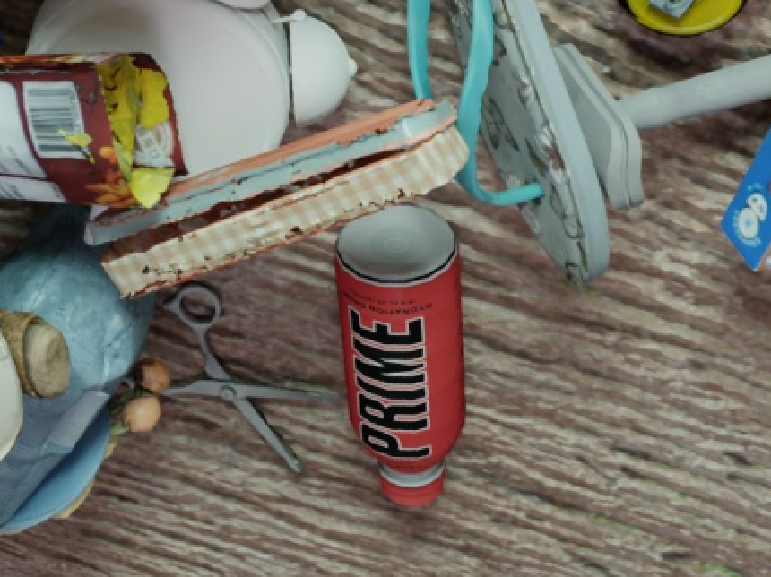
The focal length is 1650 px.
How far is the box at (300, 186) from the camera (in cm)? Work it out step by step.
Opposite edges: (100, 260), (457, 130)
Actual span ≈ 16.6 cm
Span in pixels = √((457 − 100)² + (260 − 130)²) = 380 px
Depth = focal length × actual span / span in pixels = 1650 × 16.6 / 380 = 72.1 cm
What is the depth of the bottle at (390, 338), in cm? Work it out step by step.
Opposite edges: (392, 207), (417, 506)
Actual span ≈ 15.7 cm
Span in pixels = √((417 − 392)² + (506 − 207)²) = 300 px
Depth = focal length × actual span / span in pixels = 1650 × 15.7 / 300 = 86.3 cm
